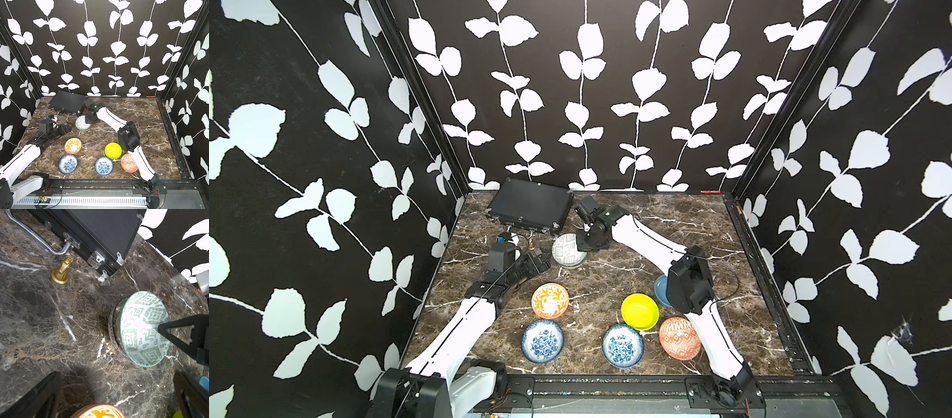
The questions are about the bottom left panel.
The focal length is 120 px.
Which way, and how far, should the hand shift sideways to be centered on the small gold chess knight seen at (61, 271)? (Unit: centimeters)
left: 8.6 centimeters

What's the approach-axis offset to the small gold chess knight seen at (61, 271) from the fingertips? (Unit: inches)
around 5.0 inches

